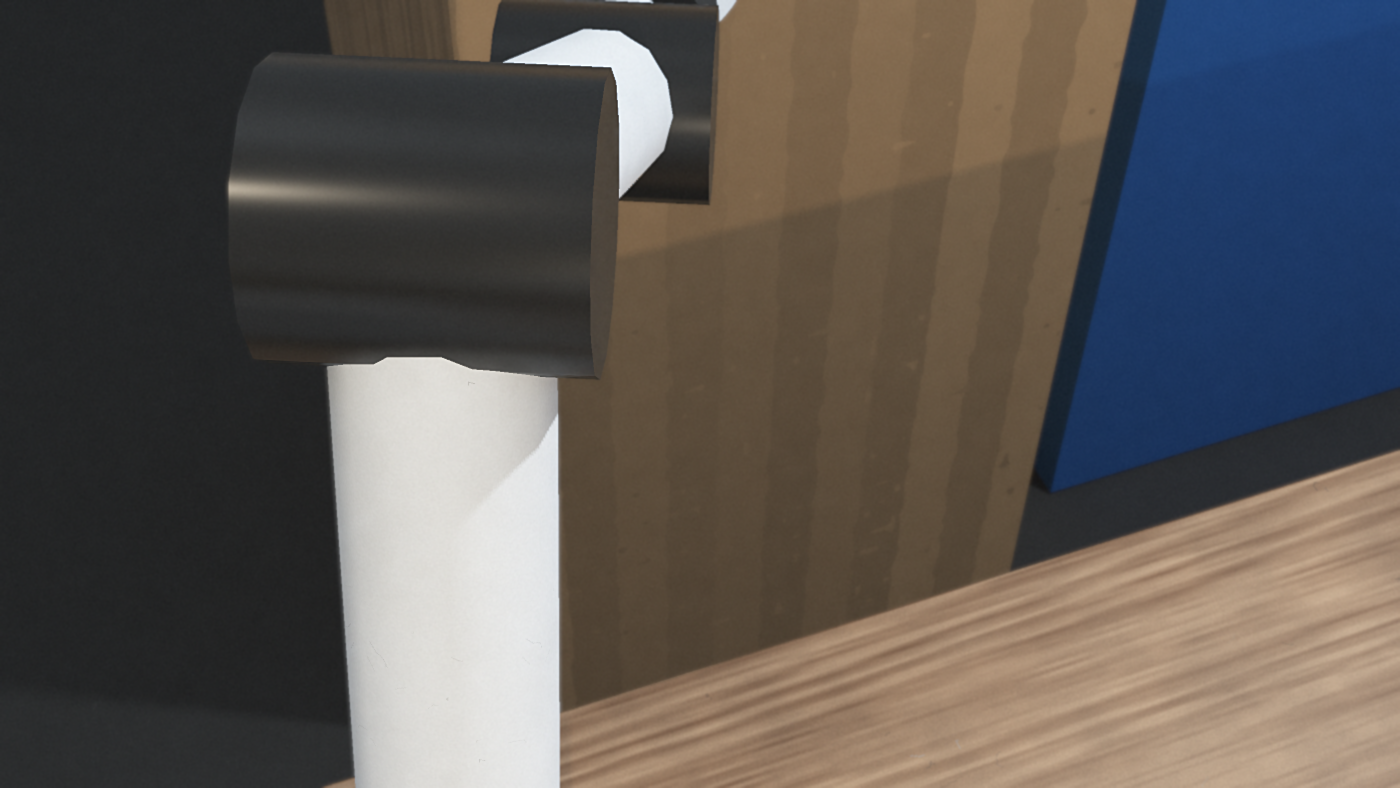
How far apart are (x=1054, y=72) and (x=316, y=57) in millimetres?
1039

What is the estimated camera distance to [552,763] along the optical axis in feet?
1.628

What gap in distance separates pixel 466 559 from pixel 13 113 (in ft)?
7.086

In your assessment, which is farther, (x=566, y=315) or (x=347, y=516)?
(x=347, y=516)

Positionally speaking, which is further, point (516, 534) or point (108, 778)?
point (108, 778)

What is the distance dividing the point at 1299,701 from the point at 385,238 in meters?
0.509

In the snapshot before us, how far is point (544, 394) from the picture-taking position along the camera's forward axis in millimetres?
442

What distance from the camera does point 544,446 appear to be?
448 mm

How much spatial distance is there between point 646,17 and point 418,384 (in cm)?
27.4

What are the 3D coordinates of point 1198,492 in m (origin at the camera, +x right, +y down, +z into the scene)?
(0.532, 0.105, 1.999)

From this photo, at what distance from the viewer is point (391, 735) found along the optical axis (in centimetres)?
47.2

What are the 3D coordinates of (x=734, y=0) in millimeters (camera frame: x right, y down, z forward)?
(17, -190, 905)

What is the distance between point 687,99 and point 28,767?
1354 millimetres

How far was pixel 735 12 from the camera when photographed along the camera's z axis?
1238 mm

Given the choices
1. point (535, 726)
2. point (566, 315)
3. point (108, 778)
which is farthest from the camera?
point (108, 778)

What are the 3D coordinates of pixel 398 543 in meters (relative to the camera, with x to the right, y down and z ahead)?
(-0.071, 0.035, 0.443)

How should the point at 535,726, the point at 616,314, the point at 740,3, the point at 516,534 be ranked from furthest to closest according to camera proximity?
1. the point at 616,314
2. the point at 740,3
3. the point at 535,726
4. the point at 516,534

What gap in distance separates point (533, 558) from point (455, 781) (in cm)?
6.4

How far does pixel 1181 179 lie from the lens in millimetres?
1695

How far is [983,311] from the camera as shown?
5.127 ft

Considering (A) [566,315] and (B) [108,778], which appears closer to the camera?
(A) [566,315]

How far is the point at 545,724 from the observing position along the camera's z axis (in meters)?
0.485

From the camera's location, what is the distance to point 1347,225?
1841mm
